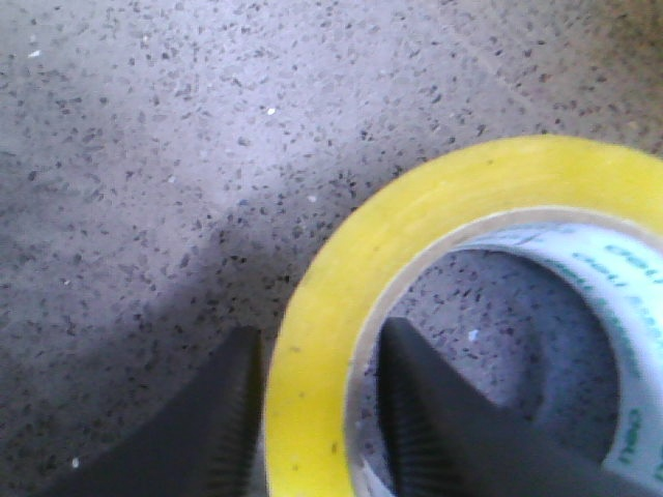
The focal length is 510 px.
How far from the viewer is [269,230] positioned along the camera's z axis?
0.156 metres

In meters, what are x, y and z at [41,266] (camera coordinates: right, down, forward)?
(-0.087, 0.012, 0.154)

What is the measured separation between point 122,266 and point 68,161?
0.123 feet

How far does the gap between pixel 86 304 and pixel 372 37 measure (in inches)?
4.77

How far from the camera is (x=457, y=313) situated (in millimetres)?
154

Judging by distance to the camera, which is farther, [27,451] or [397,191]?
[27,451]

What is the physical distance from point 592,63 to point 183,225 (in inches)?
5.47

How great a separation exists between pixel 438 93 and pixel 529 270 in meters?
0.062

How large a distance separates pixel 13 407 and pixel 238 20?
136 millimetres

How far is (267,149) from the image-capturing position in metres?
0.159

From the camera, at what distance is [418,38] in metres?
0.165

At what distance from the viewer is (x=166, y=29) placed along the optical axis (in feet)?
0.538

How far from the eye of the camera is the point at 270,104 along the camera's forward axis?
0.161 metres

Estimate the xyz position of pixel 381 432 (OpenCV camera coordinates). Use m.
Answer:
(0.011, 0.044, 0.109)

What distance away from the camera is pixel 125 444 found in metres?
0.071

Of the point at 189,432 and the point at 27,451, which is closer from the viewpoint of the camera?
the point at 189,432

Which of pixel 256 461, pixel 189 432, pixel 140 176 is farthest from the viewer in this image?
pixel 140 176

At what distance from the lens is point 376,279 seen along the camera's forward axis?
0.105 meters

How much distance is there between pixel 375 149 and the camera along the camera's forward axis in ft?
0.523

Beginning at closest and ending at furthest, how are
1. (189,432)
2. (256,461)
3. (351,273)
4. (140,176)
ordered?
(189,432) → (351,273) → (256,461) → (140,176)

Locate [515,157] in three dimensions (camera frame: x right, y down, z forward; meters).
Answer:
(0.040, -0.015, 0.112)

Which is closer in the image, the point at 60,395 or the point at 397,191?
the point at 397,191

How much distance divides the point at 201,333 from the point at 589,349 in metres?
0.114
